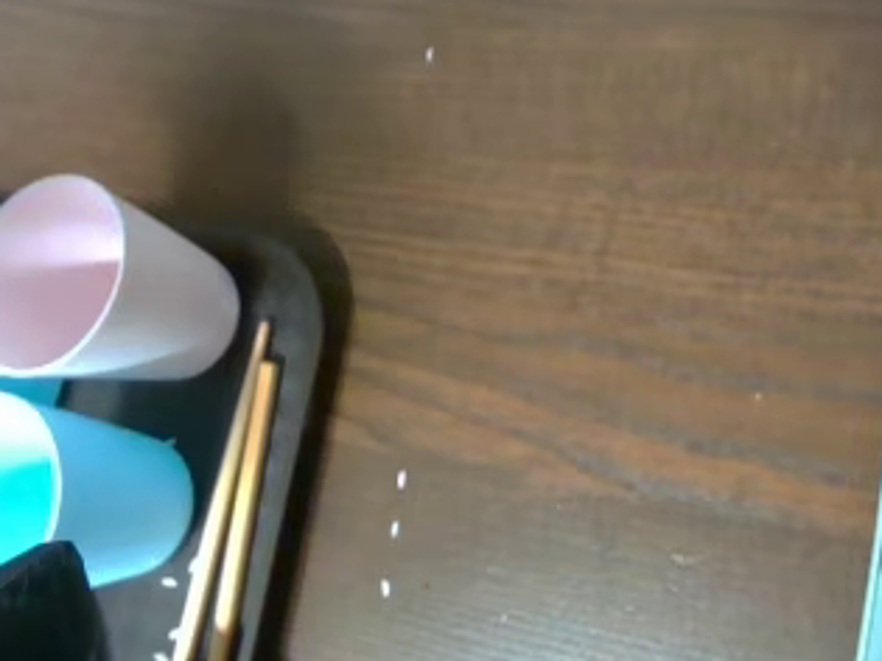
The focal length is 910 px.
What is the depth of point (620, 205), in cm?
36.3
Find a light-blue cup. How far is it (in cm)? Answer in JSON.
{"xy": [26, 474], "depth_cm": 35.3}
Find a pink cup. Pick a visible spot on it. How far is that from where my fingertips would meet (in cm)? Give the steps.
Where the fingertips would meet: at (566, 618), depth ≈ 9.5 cm
Pink cup: at (133, 287), depth ≈ 32.9 cm
Forward = object depth - fingertip depth = 32.9 - 9.5 = 23.4 cm
Right of the fingertips ≈ -15.8 cm
Down from the fingertips ≈ -3.4 cm
Total distance = √(forward² + right² + down²) = √(23.4² + (-15.8)² + (-3.4)²) = 28.4 cm
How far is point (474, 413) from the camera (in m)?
0.361
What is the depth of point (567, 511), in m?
0.340
